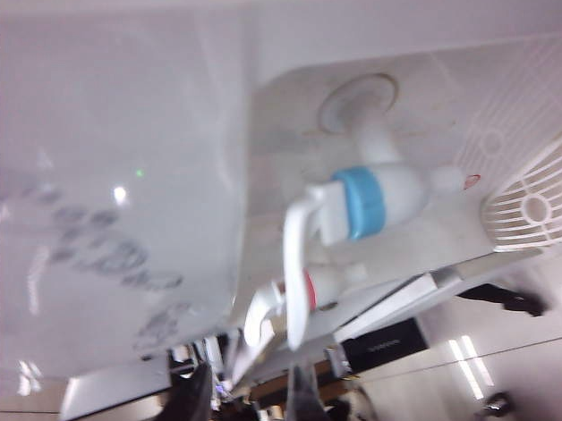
depth separation the blue-collared tap at pixel <370, 199> to point <499, 385> (centimeters) = 112
depth separation point <206, 155> to point <200, 230> (centimeters) = 3
depth separation point <211, 109> to point <55, 294> (centimeters) = 5
depth separation point <277, 272> to point <341, 400> (centimeters) = 229
direct distance the blue-collared tap at pixel <370, 199>–point <341, 400> (centimeters) = 268
point-to-point distance point <499, 385>–point <206, 155> (centimeters) = 146
estimated 3D distance, point <55, 294> to point <277, 272> (centimeters) = 12
